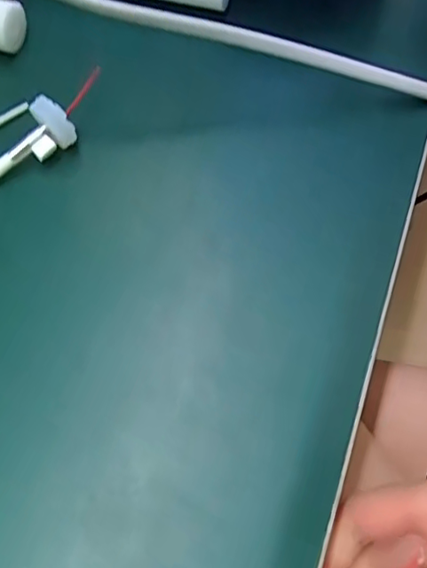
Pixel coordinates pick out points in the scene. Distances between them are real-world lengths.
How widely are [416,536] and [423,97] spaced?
0.174m

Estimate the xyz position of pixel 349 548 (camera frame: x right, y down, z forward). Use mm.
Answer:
(50, 97, 210)

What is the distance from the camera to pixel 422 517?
0.194 metres

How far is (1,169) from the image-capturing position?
0.230 meters

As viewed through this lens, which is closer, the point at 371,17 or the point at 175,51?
the point at 175,51

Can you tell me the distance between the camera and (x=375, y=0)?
0.927 feet

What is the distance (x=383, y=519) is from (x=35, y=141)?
19.4cm

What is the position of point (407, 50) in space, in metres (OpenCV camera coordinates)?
(0.096, -0.115, 0.294)

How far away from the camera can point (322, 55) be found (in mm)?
235

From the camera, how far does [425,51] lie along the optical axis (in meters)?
0.286

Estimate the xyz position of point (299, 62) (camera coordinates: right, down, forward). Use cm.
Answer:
(3.5, -8.9, 23.7)

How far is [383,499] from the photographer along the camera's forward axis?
204 mm

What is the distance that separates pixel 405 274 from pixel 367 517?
0.540m

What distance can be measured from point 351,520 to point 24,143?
19.0 centimetres

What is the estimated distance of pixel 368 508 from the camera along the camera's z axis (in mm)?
207

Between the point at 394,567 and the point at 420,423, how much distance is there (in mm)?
192

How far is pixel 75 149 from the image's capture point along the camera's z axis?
0.243 meters

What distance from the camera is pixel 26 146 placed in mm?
230

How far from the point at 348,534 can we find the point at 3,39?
248mm
